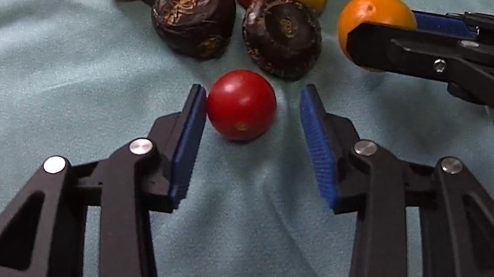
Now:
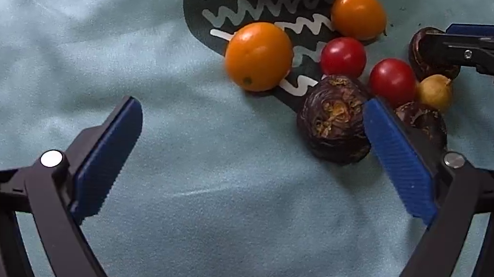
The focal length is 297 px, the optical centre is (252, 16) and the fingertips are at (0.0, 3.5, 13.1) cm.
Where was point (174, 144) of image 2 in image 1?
[50, 46]
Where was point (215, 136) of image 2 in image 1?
[84, 37]
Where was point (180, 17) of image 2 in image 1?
out of view
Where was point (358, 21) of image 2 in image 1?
out of view
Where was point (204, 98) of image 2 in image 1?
[79, 6]
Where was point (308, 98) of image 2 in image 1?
out of view
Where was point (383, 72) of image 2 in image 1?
out of view
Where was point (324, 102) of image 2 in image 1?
out of view
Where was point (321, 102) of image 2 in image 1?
out of view
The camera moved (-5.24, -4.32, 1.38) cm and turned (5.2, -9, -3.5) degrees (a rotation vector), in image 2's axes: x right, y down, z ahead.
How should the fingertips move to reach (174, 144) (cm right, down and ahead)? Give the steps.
Match in image 1: (50, 46)
Lens distortion: too large to triangulate
Depth by eye ≈ 14.2 cm
Right of the camera ≈ -4.1 cm
Down from the camera ≈ 6.7 cm
Offset = (right, down, depth) - fingertips = (-4.1, 6.7, 14.2) - (0.0, 3.5, 13.1) = (-4.1, 3.2, 1.1) cm
If I closed now, would that point be between the fingertips? no
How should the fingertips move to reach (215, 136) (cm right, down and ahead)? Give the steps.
Match in image 1: (84, 37)
Lens distortion: too large to triangulate
Depth by eye ≈ 14.7 cm
Right of the camera ≈ -1.9 cm
Down from the camera ≈ 6.4 cm
Offset = (right, down, depth) - fingertips = (-1.9, 6.4, 14.7) - (0.0, 3.5, 13.1) = (-1.9, 2.9, 1.6) cm
If I closed now, would that point be between the fingertips? no
